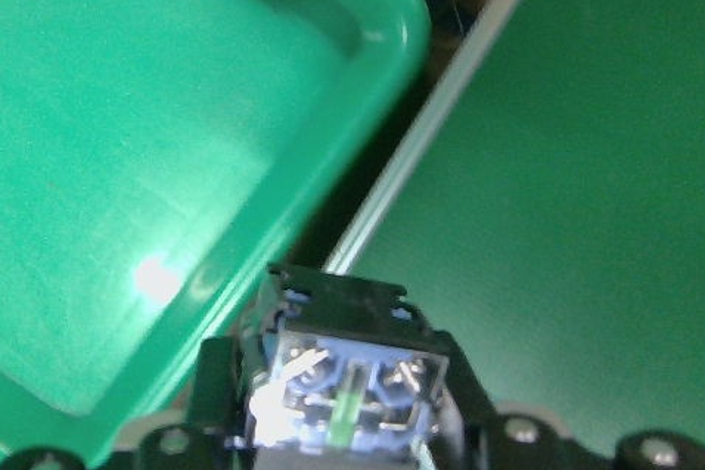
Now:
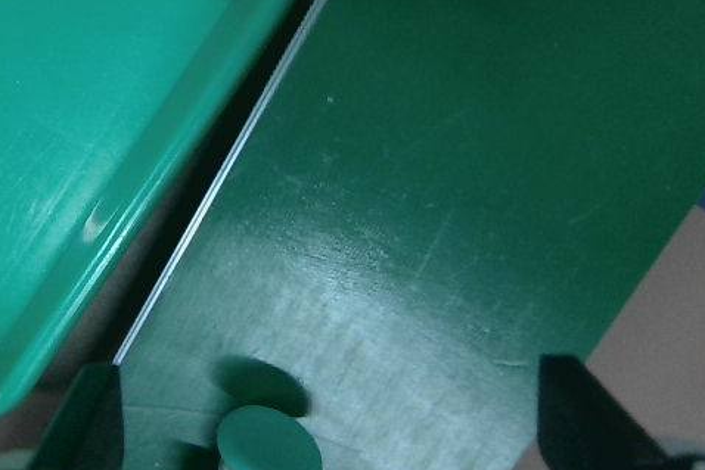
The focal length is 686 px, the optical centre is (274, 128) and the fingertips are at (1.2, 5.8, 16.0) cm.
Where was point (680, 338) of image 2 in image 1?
out of view
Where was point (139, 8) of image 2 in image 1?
[251, 70]
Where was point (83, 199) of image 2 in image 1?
[184, 267]
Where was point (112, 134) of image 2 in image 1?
[216, 201]
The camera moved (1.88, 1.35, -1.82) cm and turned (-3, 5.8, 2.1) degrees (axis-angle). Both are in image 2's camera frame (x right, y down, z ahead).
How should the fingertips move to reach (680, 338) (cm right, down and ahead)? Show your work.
Same point in image 1: out of view, so can't triangulate
Estimated depth ≈ 33.0 cm
Right of the camera = (x − centre x) × depth ÷ focal length = (680 − 274) × 33.0 ÷ 686 = 19.5 cm
Down from the camera = (y − centre y) × depth ÷ focal length = (338 − 128) × 33.0 ÷ 686 = 10.1 cm
From the fingertips = (right, down, depth) − fingertips = (19.5, 10.1, 33.0) − (1.2, 5.8, 16.0) = (18.3, 4.3, 17.0) cm
Between the fingers? no
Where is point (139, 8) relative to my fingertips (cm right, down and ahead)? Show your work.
Same point in image 1: (251, 70)
Lens distortion: small
Corrected for the turn = (251, 70) rotated by (3, -5.8, -2.1) degrees = (178, 35)
Shift in x = 178 − 139 = 39 px
Pixels from centre = 178 − 274 = -96 px
Depth = (focal length × move right − pixels from centre × move ahead) ÷ shift = (686 × 1.88 − (-96) × (-1.82)) ÷ 39 = (1289.68 − 174.72) ÷ 39 = 1114.96 ÷ 39 = 28.6 cm
Right of the camera = (x − centre x) × depth ÷ focal length = (139 − 274) × 28.6 ÷ 686 = -5.6 cm
Down from the camera = (y − centre y) × depth ÷ focal length = (8 − 128) × 28.6 ÷ 686 = -5.0 cm
From the fingertips = (right, down, depth) − fingertips = (-5.6, -5.0, 28.6) − (1.2, 5.8, 16.0) = (-6.8, -10.8, 12.6) cm
Between the fingers? no
